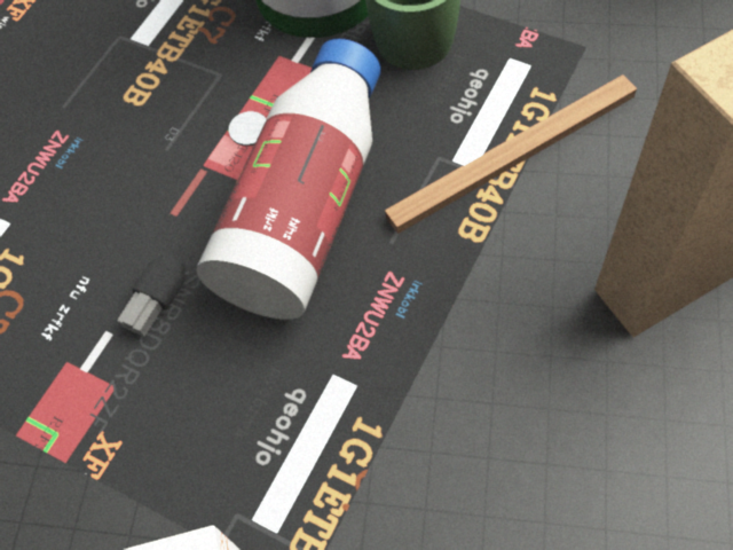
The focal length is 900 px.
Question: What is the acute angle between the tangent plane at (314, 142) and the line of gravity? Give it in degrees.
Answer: 70

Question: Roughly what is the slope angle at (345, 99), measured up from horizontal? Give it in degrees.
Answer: 38

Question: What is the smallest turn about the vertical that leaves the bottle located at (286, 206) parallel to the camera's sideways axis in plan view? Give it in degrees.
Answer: 71

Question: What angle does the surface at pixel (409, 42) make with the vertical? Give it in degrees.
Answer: 4

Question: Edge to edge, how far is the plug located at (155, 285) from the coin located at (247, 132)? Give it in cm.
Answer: 6.9

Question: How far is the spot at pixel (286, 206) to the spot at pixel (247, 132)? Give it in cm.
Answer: 8.8

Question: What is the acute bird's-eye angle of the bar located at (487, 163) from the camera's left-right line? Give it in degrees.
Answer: 32

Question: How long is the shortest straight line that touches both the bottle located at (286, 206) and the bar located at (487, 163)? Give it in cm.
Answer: 1.7

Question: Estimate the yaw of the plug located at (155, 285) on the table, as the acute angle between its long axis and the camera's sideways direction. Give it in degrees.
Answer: 64

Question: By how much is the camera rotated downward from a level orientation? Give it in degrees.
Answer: 62

